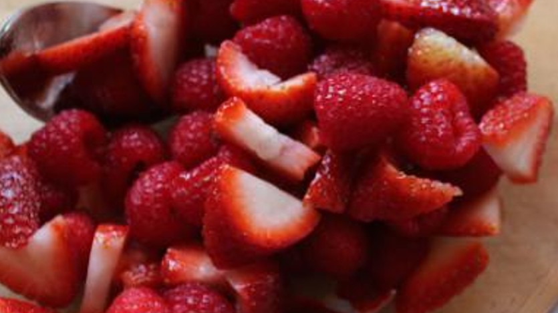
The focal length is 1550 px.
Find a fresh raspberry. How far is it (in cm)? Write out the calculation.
Location: (358, 110)
Endpoints: (315, 112), (408, 106)
Apparent size = √((408 − 315)² + (112 − 106)²) = 93 px
Physical size ≈ 2.3 cm
Distance from the camera = focal length × physical size / apparent size = 1550 × 2.3 / 93 = 38.3 cm
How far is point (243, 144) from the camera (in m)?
0.39
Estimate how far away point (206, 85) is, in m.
0.41
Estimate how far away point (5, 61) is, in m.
0.42
